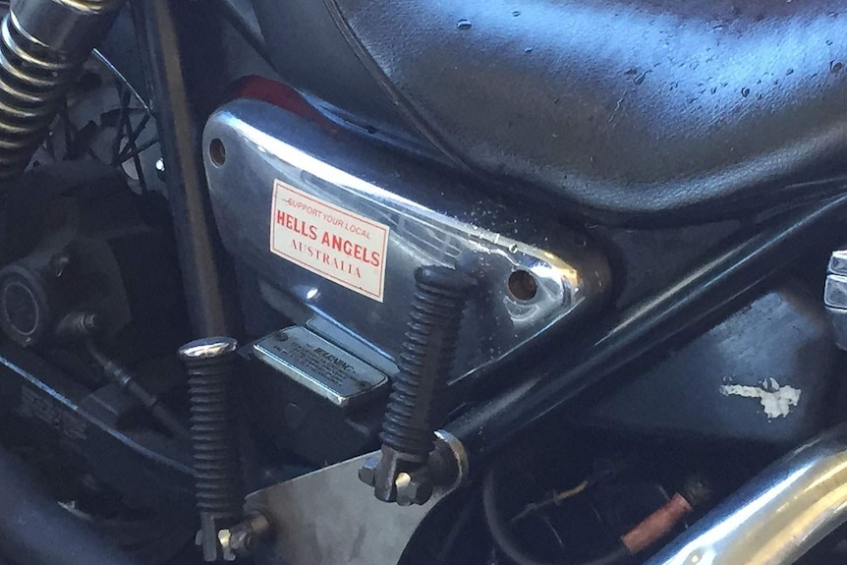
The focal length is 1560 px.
How long is the chrome side cover at <381, 238> at its longest point?
[1] 0.30 metres
[2] 0.20 metres
1
How long is the metal warning plate at <319, 366> in reality?
[1] 0.14 metres
[2] 0.21 metres
[3] 0.10 metres
3
Depth to the chrome side cover at <381, 238>, please.
[1] 1.92 metres
[2] 3.22 metres
[3] 1.15 metres
[4] 5.40 metres
3
Measure how far the metal warning plate at <319, 366> and the chrome side cover at <381, 238> are from each other.
[1] 0.22 metres
[2] 0.12 metres
[3] 0.07 metres
2
